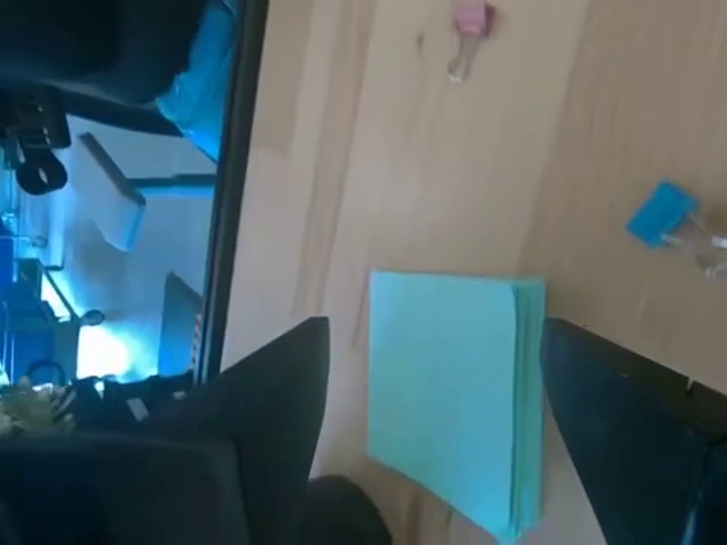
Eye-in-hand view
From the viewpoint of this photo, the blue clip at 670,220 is 120 millimeters away.
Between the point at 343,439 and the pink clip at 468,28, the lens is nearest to the pink clip at 468,28.
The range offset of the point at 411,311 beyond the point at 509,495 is 35 millimeters.
